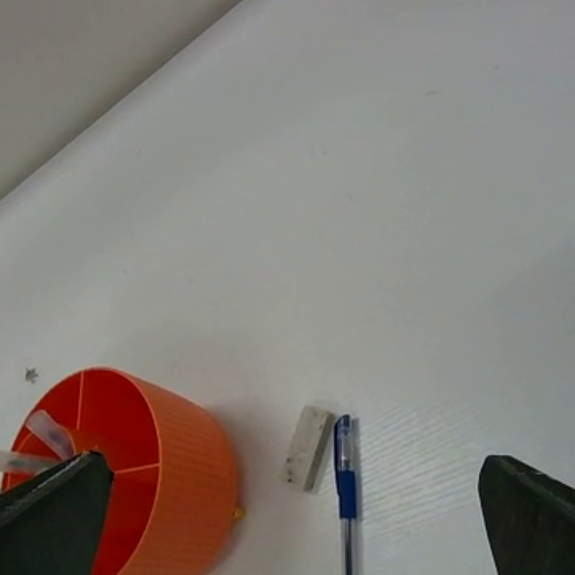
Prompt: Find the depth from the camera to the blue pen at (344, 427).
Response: 0.400 m

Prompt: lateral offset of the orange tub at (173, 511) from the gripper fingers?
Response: 0.067 m left

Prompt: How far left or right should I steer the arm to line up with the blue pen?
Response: 0.033 m right

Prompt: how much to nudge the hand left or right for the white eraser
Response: 0.010 m right

